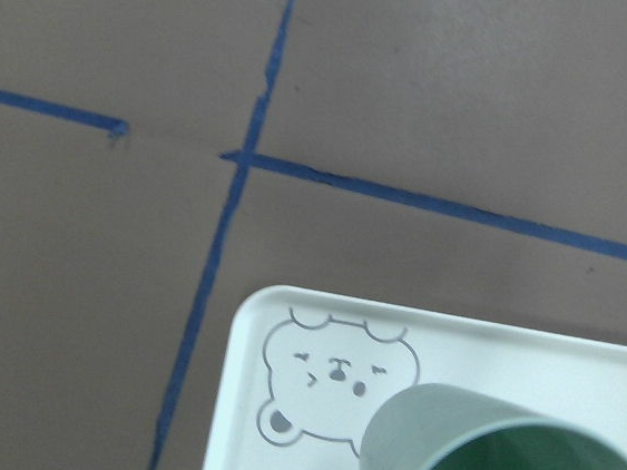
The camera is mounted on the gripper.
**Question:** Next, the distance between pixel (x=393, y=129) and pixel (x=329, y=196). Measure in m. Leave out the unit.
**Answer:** 0.064

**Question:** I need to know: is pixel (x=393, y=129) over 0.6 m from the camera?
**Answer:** No.

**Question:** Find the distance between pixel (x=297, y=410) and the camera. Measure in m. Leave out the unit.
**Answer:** 0.336

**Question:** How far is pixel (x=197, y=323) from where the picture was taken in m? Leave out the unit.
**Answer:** 0.347

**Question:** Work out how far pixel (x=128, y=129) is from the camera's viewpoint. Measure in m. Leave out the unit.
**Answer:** 0.366

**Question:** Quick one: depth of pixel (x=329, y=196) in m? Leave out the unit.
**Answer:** 0.351

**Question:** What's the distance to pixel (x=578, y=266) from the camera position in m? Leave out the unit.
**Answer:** 0.336

